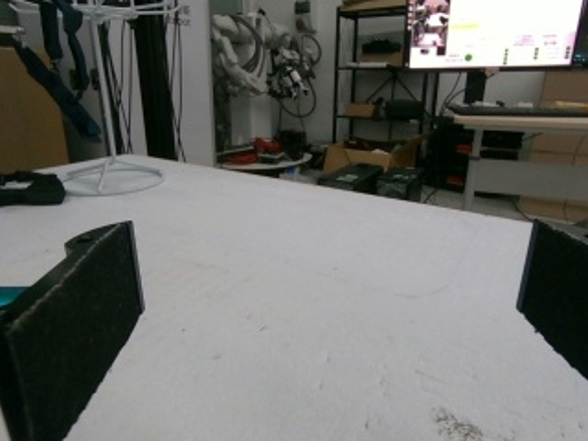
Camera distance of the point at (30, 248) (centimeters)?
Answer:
32.2 cm
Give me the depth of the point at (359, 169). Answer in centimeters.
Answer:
185.3 cm
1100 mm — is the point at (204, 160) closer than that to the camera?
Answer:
no
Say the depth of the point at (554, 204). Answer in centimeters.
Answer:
217.2 cm
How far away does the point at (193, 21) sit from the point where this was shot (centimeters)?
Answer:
221.4 cm
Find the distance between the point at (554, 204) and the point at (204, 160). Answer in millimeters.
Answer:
2020 mm
